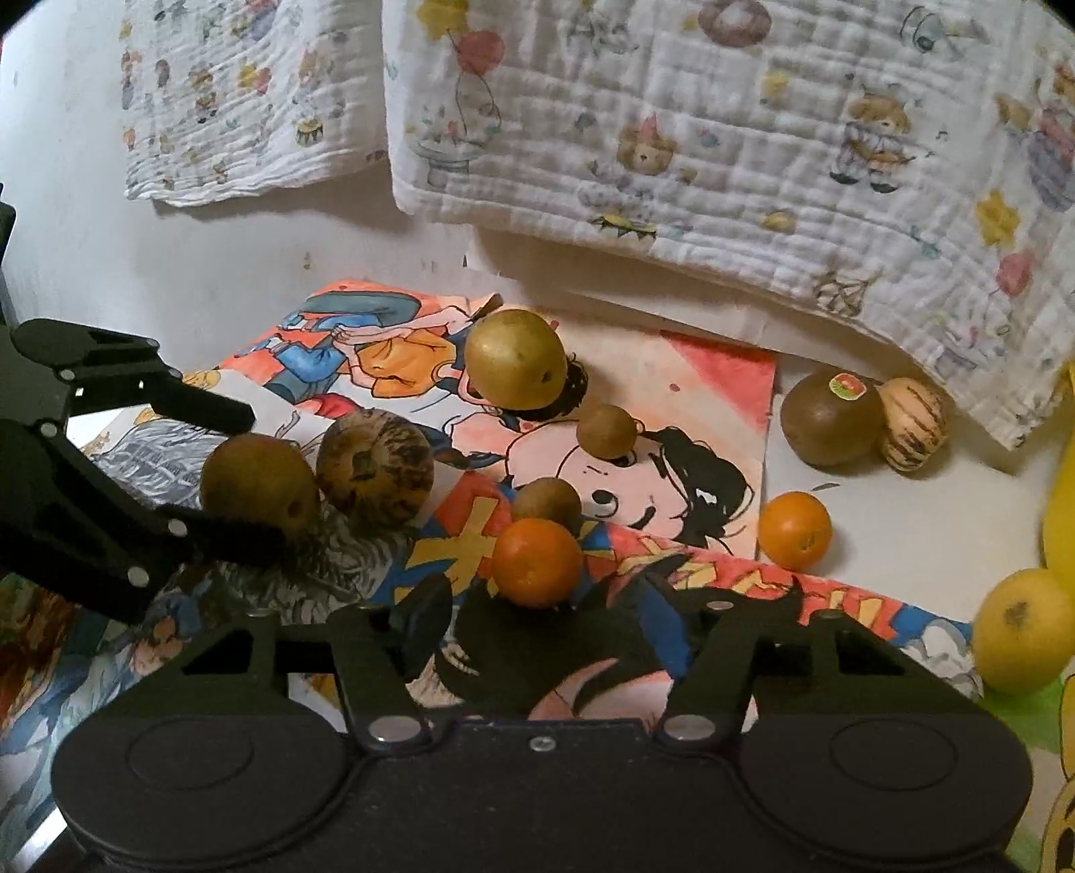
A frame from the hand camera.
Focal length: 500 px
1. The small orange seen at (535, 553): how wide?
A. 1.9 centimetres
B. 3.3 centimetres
B
